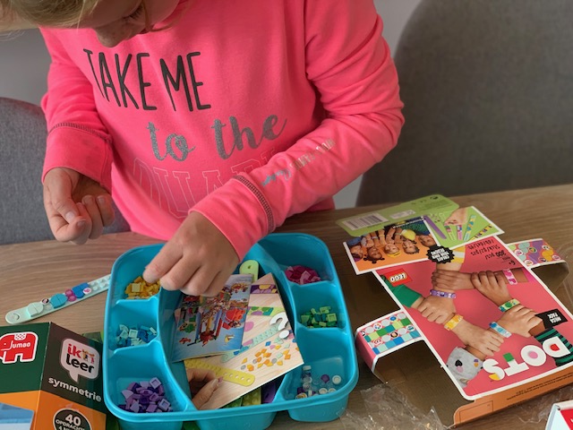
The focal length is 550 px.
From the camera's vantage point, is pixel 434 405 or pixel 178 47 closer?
pixel 434 405

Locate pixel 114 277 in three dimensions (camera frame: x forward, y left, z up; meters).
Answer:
(0.62, 0.20, -0.07)

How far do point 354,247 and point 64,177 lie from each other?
358 mm

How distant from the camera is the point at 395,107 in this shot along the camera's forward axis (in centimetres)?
68

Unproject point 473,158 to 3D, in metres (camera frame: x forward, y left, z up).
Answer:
(1.07, -0.36, 0.11)

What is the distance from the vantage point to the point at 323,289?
0.60 meters

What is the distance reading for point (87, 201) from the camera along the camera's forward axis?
2.14 feet

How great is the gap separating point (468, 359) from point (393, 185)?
60 cm

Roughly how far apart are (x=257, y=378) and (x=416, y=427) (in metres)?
0.16

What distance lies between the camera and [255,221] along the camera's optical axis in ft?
1.94

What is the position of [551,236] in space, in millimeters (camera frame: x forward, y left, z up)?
(705, -342, -28)

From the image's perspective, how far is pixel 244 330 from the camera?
56 centimetres

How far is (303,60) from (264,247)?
9.0 inches

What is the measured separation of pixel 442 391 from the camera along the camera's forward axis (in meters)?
0.52

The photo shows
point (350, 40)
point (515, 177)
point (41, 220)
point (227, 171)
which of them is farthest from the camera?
point (515, 177)

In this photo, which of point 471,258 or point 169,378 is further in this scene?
point 471,258

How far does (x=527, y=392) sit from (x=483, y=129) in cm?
63

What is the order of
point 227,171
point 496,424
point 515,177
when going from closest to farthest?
point 496,424 → point 227,171 → point 515,177

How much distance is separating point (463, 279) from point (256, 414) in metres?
0.26

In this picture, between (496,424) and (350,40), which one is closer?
(496,424)

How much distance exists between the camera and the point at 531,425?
0.51 metres

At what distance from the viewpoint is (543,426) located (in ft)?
1.67

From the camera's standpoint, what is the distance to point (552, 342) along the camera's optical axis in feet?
1.71
